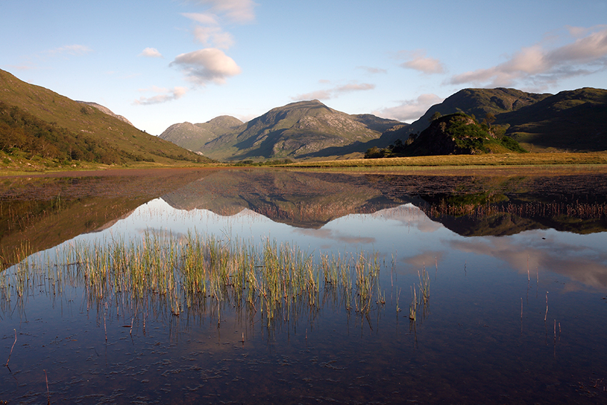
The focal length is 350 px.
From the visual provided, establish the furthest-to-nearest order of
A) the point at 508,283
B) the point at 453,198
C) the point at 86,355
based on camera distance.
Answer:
1. the point at 453,198
2. the point at 508,283
3. the point at 86,355

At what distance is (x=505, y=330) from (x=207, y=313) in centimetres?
778

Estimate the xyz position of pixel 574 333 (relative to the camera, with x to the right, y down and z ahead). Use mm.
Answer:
(6463, 3134, 8383)

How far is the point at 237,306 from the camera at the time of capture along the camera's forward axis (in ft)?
33.7

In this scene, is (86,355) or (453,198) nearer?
(86,355)

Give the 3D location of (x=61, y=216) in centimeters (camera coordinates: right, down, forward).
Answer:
(-1803, 101, 2614)

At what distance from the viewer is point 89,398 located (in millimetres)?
6340

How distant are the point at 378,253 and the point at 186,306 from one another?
8.83 meters

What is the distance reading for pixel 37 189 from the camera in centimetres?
4725

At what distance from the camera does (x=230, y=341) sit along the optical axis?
27.2ft

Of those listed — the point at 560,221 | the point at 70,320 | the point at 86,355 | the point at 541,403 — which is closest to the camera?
the point at 541,403

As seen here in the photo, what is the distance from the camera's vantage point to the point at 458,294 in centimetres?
1102

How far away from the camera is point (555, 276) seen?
12.6m

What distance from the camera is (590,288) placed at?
37.6 ft

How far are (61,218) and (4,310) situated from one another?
57.7 ft

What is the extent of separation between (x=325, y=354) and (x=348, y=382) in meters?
1.05

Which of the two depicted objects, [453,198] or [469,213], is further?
[453,198]

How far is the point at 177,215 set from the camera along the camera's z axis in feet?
89.5

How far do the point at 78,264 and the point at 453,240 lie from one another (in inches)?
691

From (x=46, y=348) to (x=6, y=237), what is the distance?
15366 mm

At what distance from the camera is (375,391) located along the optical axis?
641 cm

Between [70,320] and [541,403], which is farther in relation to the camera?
[70,320]

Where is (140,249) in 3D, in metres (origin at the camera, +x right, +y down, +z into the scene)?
(-7.15, 2.07, 15.41)
